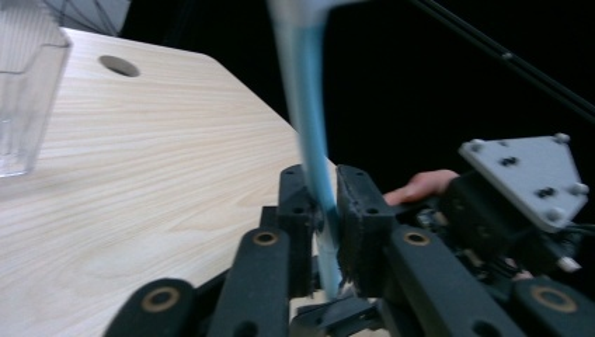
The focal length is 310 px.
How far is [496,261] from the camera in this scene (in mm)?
171

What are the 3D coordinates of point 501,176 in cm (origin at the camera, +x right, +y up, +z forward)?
(10.8, -0.4, 16.0)

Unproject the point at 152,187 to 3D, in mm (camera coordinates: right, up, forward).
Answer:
(-134, -17, 280)

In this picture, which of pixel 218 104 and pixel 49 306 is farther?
pixel 218 104

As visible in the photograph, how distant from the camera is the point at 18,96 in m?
0.180

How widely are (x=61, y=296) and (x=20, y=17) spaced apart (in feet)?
0.606

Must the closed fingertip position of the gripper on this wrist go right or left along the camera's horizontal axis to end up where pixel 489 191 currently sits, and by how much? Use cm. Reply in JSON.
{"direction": "right", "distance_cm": 9.6}

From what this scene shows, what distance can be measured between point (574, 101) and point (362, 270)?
0.818 m

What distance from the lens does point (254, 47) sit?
45.92 inches

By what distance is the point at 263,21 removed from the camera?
1123 mm

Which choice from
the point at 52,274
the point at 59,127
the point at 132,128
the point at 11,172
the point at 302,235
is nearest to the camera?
the point at 302,235

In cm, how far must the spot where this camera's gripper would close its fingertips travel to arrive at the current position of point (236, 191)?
24.7

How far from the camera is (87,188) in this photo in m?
0.241

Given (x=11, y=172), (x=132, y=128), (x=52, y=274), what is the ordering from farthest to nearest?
1. (x=132, y=128)
2. (x=11, y=172)
3. (x=52, y=274)

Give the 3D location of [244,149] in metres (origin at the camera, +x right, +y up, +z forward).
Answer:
(-0.075, 0.027, 0.431)

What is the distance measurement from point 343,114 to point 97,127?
2.445ft

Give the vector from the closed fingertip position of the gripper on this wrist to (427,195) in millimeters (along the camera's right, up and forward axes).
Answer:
(79, -11, 95)

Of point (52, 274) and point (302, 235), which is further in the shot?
point (52, 274)

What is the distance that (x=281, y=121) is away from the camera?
0.598 metres

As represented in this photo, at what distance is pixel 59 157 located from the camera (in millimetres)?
248

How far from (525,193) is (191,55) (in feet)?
1.951

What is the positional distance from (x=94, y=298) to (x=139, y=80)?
315 mm

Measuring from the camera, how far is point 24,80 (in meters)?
0.176

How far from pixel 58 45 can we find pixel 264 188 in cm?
24.9

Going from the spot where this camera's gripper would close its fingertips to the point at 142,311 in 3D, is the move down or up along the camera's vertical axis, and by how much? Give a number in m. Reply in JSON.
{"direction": "down", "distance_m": 0.017}

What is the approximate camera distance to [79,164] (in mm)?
253

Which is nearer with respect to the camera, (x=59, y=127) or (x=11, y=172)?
(x=11, y=172)
